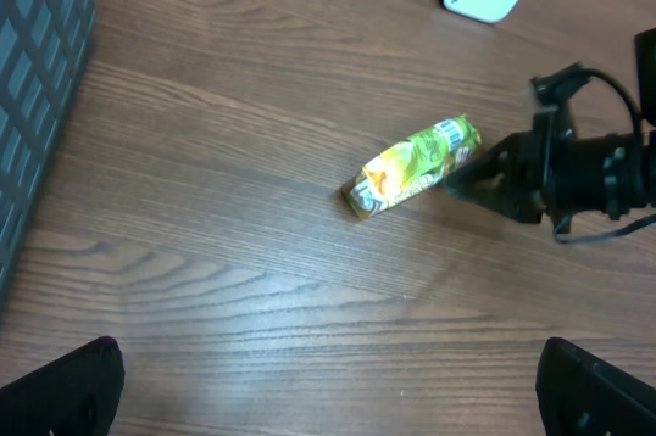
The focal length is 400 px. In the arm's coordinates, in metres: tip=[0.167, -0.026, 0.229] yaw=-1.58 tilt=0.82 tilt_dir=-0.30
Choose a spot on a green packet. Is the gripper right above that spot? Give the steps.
Green packet: pixel (410, 168)
Spot straight below the gripper: (233, 352)
Gap right in the image ≈ 0.138 m
Gap up in the image ≈ 0.156 m
Image right, in the arm's axes = (cos(yaw), sin(yaw)) = (cos(-1.58), sin(-1.58)) = (-0.009, -1.000)
Image up, in the arm's axes = (-sin(yaw), cos(yaw)) = (1.000, -0.009)
Move = gap right × image right + gap up × image up = 0.138 × (-0.009, -1.000) + 0.156 × (1.000, -0.009) = (0.155, -0.139) m
Target = tip + move = (0.167, -0.026) + (0.155, -0.139) = (0.322, -0.165) m
Distance to move = √(0.155² + (-0.139)²) = 0.208 m
Lined up (within 0.02 m)? 0.208 ≥ 0.02, so no
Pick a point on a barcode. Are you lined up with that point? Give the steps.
Barcode: pixel (450, 128)
Spot straight below the gripper: (233, 352)
Gap right in the image ≈ 0.184 m
Gap up in the image ≈ 0.206 m
Image right, in the arm's axes = (cos(yaw), sin(yaw)) = (cos(-1.58), sin(-1.58)) = (-0.009, -1.000)
Image up, in the arm's axes = (-sin(yaw), cos(yaw)) = (1.000, -0.009)
Move = gap right × image right + gap up × image up = 0.184 × (-0.009, -1.000) + 0.206 × (1.000, -0.009) = (0.204, -0.186) m
Target = tip + move = (0.167, -0.026) + (0.204, -0.186) = (0.371, -0.212) m
Distance to move = √(0.204² + (-0.186)²) = 0.276 m
Lined up (within 0.02 m)? 0.276 ≥ 0.02, so no
